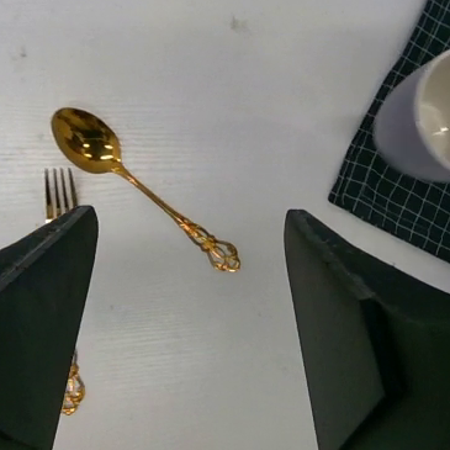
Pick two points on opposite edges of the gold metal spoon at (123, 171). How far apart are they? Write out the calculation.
Physical size ~ 20.5 cm
Edge pixels: (54, 114), (239, 268)
Size in the image = sqrt((239 - 54)**2 + (268 - 114)**2) = 241 px
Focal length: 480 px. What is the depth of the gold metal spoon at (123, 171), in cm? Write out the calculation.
Distance = focal length * physical size / size in the image = 480 * 20.5 / 241 = 40.8 cm
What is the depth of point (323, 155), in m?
0.453
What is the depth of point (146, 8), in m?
0.433
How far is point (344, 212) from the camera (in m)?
0.453
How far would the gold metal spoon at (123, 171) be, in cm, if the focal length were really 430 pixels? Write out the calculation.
Distance = focal length * physical size / size in the image = 430 * 20.5 / 241 = 36.6 cm
